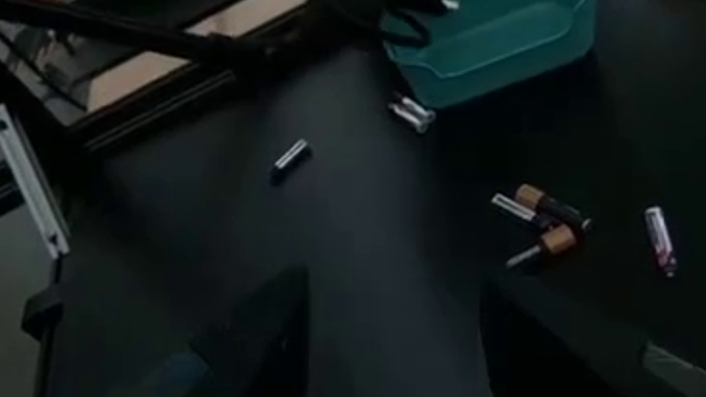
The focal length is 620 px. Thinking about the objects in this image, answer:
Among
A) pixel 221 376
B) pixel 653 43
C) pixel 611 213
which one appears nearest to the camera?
pixel 221 376

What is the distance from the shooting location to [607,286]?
0.353 m

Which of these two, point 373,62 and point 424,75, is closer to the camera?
point 424,75

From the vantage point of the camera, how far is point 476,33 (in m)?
0.531

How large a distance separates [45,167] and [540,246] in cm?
48.7

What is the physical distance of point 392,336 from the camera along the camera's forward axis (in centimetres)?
38.3

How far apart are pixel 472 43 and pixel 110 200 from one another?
1.194ft

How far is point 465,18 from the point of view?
0.532 m

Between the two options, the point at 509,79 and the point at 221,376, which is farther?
the point at 509,79

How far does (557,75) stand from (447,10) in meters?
0.098

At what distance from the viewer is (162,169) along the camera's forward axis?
1.924 ft

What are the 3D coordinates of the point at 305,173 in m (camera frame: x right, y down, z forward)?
(-0.038, -0.020, 0.505)

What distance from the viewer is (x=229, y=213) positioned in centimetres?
51.0

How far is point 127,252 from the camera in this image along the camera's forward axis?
20.83 inches

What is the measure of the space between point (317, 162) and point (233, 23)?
294 mm

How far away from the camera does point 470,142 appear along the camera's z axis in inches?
18.12

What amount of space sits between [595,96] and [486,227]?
13.0 cm

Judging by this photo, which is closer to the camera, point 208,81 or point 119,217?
point 119,217

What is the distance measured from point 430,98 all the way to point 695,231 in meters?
0.206

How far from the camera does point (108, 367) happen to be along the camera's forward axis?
45.4cm

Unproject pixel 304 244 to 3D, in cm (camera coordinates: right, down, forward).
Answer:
(-3.6, 3.3, 45.7)

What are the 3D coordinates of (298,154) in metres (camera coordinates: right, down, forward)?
(-0.046, -0.037, 0.518)

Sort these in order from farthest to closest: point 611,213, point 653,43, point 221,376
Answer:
point 653,43 → point 611,213 → point 221,376
